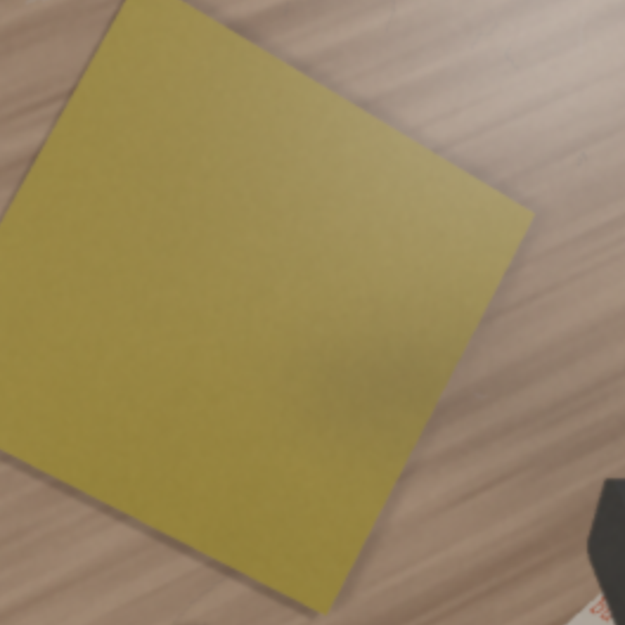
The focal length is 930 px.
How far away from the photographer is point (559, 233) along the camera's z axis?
0.196 meters

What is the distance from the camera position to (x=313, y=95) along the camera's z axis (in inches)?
7.15

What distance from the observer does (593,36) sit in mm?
199

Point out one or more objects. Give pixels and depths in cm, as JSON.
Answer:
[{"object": "tile", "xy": [223, 301], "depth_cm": 17.7}]

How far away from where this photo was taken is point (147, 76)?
174 mm

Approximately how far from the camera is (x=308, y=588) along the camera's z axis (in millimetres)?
179

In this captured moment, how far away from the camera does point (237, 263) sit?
17.7 centimetres
